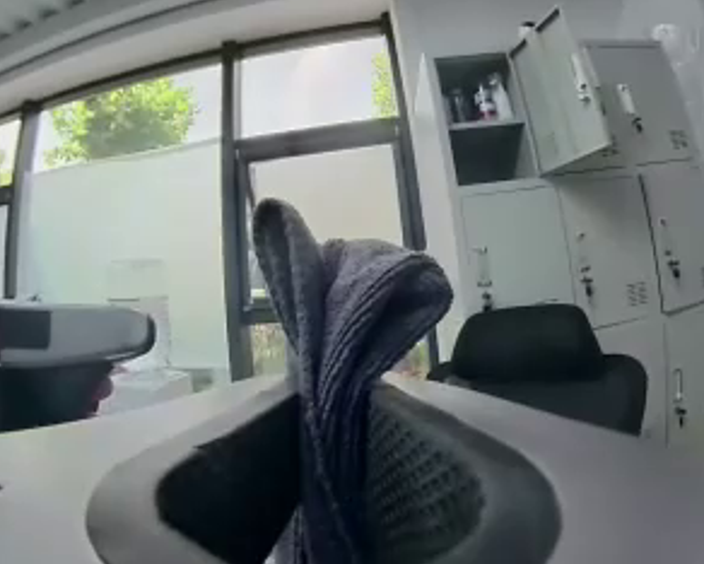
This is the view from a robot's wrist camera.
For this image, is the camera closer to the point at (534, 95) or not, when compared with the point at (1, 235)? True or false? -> true
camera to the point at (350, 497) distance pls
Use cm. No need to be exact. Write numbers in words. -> eleven centimetres
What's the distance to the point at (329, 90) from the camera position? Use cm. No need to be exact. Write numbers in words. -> one hundred eighty-two centimetres
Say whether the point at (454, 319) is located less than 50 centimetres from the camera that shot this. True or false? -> false
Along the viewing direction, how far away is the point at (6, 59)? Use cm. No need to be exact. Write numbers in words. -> one hundred fifty-three centimetres
